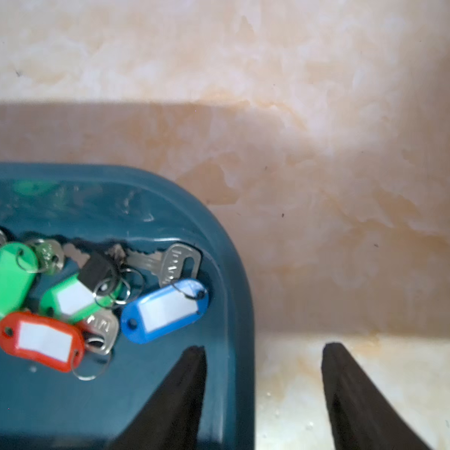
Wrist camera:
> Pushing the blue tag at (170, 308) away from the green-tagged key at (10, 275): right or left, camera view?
right
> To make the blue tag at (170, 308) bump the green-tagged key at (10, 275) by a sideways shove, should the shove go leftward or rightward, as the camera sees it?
leftward
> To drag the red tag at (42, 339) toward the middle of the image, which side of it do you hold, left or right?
right
